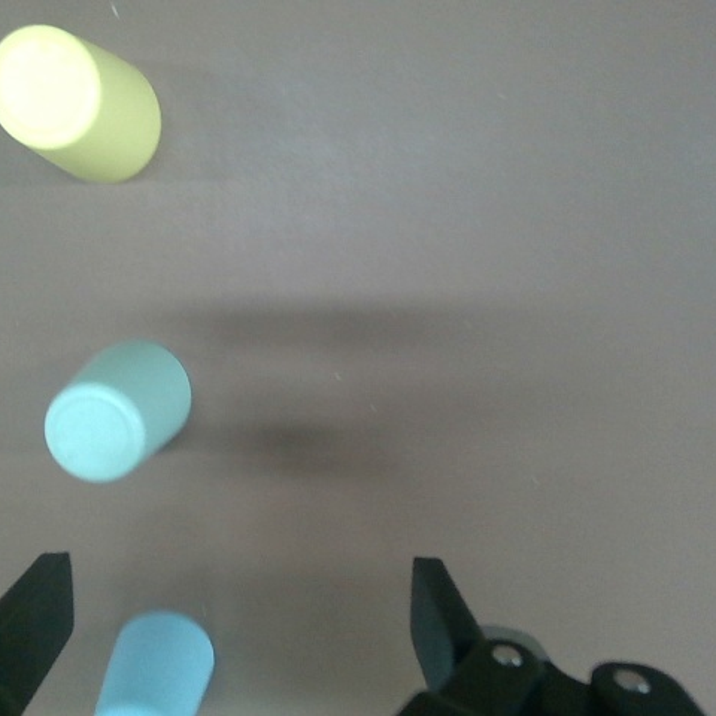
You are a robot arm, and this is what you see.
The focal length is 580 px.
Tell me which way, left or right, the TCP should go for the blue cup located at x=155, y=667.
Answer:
Left.
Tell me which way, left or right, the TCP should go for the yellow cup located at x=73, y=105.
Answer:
Left.
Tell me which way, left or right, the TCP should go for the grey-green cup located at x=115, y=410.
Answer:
Left.
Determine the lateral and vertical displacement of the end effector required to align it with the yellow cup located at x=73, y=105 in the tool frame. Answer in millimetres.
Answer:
Move the gripper 90 mm to the left and 168 mm up.
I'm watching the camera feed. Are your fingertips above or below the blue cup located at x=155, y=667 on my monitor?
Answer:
The fingertips appear above the blue cup located at x=155, y=667 in the photo.
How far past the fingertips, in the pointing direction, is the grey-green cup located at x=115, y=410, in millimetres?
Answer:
138 mm in the pointing direction.
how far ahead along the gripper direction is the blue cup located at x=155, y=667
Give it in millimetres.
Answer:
That'd be 207 mm.
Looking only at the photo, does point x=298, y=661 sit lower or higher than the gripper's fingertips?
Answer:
Point x=298, y=661 is lower in the photo.
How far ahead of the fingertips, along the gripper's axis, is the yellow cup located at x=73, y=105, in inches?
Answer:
5.2 in more.
